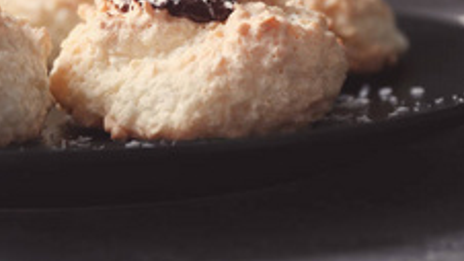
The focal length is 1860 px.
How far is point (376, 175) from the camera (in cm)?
38.6
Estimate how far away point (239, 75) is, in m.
0.368
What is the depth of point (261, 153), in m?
0.343
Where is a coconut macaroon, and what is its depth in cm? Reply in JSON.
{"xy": [198, 60], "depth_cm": 37.4}
